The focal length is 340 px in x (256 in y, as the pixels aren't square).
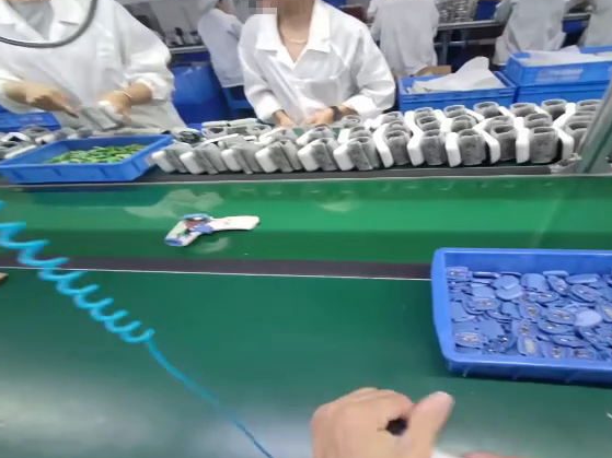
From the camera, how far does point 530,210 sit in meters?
0.734

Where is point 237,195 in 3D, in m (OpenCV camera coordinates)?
(-0.169, -0.110, 0.918)

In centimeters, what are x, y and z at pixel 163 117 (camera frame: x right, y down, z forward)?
(-45.9, -48.3, 124.4)

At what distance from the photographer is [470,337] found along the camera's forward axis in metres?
0.334

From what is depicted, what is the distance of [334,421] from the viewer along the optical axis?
224mm

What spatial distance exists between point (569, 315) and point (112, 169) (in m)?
0.975

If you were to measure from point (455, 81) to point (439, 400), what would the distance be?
2069 millimetres

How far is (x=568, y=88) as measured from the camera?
1.577 metres

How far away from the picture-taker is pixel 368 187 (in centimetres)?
81.6

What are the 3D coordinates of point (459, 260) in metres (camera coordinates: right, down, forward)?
(0.193, 0.053, 0.402)

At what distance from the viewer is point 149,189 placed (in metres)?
0.950

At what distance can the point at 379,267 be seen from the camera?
44.0 cm

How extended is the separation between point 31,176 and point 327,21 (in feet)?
3.066

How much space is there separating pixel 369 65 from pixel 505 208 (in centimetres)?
72.7

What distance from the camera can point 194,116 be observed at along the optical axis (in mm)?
3182

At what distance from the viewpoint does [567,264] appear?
1.251ft
